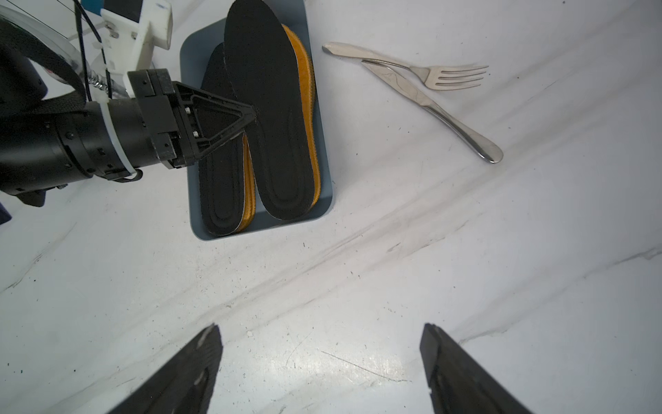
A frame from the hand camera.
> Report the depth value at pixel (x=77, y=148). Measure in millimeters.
172
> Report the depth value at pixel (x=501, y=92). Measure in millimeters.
246
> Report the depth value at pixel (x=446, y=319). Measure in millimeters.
240
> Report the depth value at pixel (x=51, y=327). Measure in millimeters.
395
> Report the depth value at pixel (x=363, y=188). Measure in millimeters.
276
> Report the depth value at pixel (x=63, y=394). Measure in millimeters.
372
